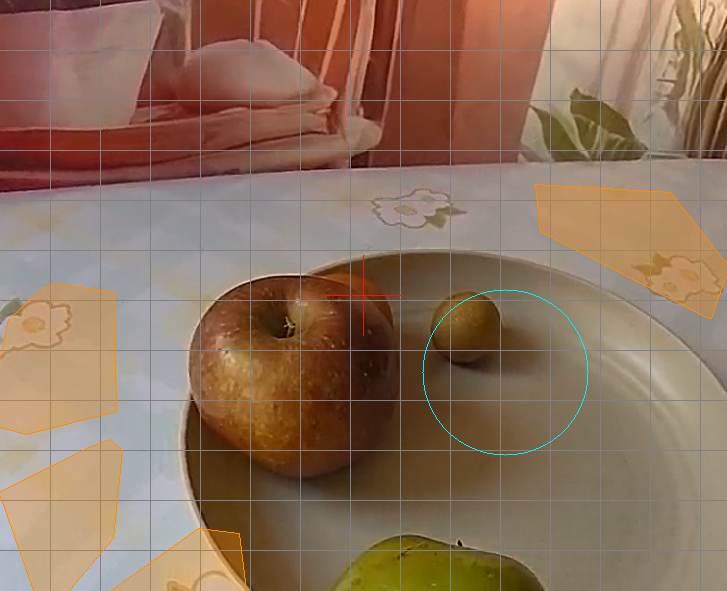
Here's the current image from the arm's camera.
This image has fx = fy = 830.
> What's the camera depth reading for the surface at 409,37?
532 millimetres
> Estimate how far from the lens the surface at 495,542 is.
259 millimetres
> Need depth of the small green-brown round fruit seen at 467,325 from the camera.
314 millimetres
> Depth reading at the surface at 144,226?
394 millimetres
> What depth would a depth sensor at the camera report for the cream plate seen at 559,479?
282 millimetres
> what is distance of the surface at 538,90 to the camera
585 millimetres
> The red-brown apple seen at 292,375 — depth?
241 millimetres
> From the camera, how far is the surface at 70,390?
305 millimetres
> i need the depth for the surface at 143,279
361 millimetres
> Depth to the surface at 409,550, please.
141 millimetres
